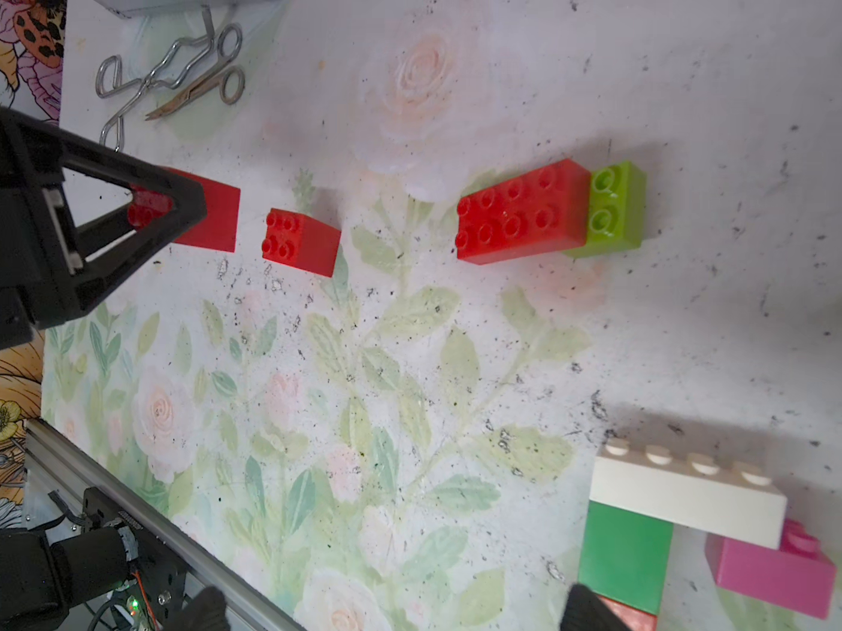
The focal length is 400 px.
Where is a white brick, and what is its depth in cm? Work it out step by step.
Position in the image: (701, 496)
Opposite edges: (681, 524), (699, 454)
Size in the image = sqrt((699 - 681)^2 + (524 - 454)^2) = 72 px
Actual size ≈ 2.8 cm
Distance = focal length * actual size / size in the image = 400 * 2.8 / 72 = 15.6 cm
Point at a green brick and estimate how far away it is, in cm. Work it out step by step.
Position in the image: (626, 539)
Opposite edges: (615, 600), (632, 512)
Size in the image = sqrt((632 - 615)^2 + (600 - 512)^2) = 90 px
Actual size ≈ 3.7 cm
Distance = focal length * actual size / size in the image = 400 * 3.7 / 90 = 16.4 cm
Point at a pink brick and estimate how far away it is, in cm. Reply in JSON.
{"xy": [789, 576], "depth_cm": 14.5}
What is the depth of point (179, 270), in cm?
39.0
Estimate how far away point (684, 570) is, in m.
0.19
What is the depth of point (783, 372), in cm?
16.8
